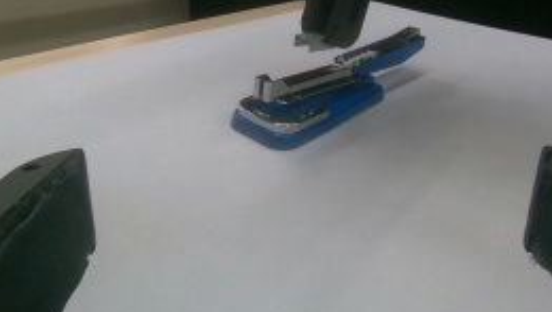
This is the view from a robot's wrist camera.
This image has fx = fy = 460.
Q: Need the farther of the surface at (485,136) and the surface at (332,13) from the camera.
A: The surface at (485,136).
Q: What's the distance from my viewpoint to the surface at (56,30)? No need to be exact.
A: 136 centimetres.
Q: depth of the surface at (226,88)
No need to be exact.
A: 38 centimetres.
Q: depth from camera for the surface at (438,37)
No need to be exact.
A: 56 centimetres.
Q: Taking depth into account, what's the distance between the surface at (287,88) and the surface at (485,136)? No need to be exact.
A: 15 centimetres.
